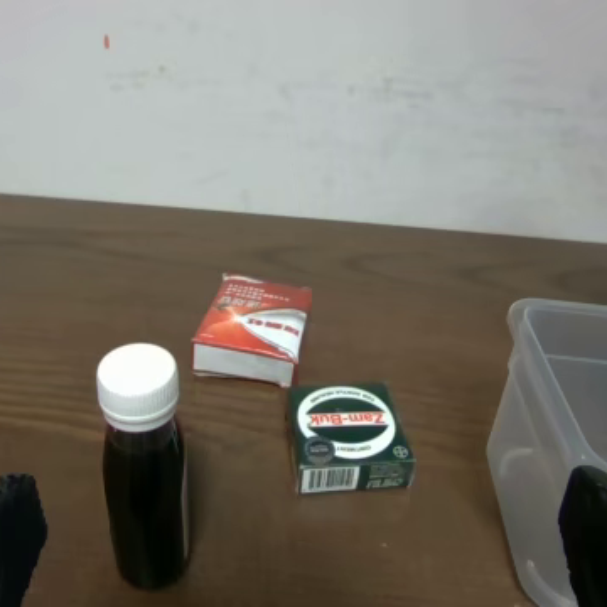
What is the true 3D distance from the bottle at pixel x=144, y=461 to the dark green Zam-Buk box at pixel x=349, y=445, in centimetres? 12.5 cm
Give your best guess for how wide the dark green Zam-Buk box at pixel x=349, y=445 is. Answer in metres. 0.062 m
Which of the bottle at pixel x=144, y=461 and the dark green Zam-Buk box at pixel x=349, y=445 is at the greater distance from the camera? the dark green Zam-Buk box
